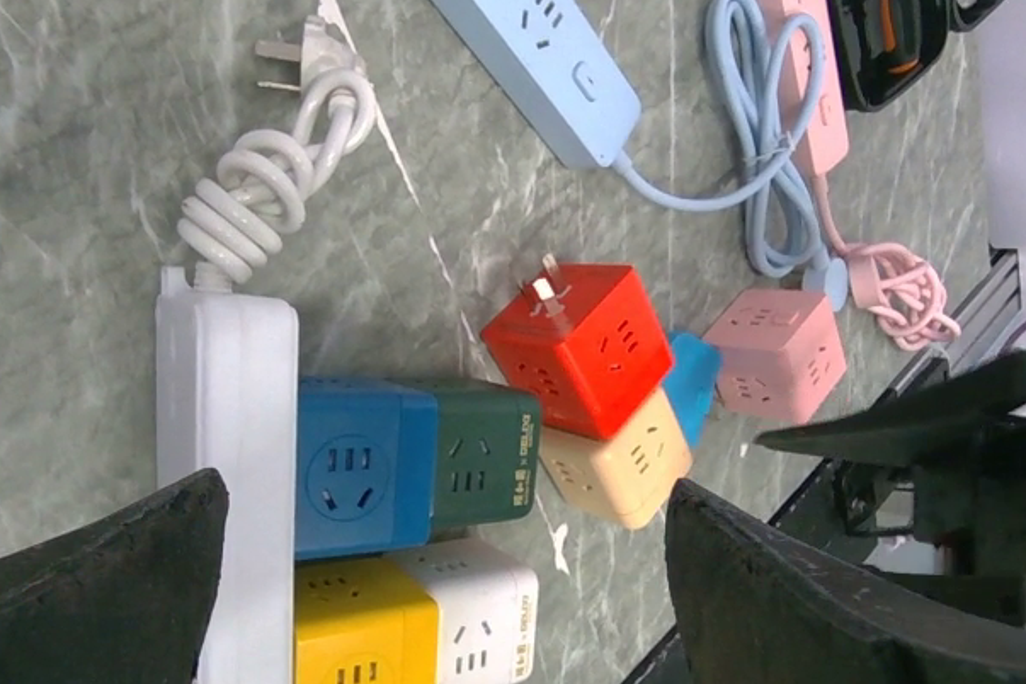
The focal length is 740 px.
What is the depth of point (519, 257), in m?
0.372
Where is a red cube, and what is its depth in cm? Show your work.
Location: (575, 339)
Edge pixels: (532, 281), (640, 404)
Apparent span = sqrt((640 - 532)^2 + (404 - 281)^2) = 164 px
Actual span ≈ 7.8 cm
Depth = focal length * actual span / apparent span = 740 * 7.8 / 164 = 35.2 cm
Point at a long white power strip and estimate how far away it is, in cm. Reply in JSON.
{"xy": [225, 330], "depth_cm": 21.0}
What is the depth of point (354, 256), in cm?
31.8
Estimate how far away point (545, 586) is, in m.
0.421
